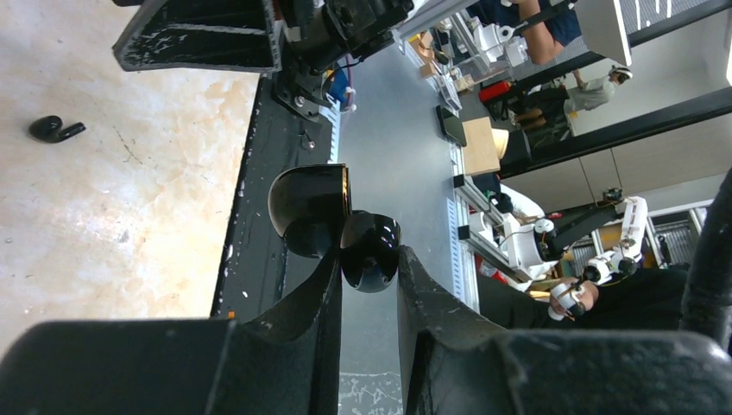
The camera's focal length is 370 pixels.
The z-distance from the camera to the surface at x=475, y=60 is 99.9 centimetres.
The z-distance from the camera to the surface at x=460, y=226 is 77.8 centimetres.
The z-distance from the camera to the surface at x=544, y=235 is 93.9 centimetres.
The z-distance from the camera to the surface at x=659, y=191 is 385.7 centimetres.
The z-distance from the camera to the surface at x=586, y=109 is 399.5 centimetres.
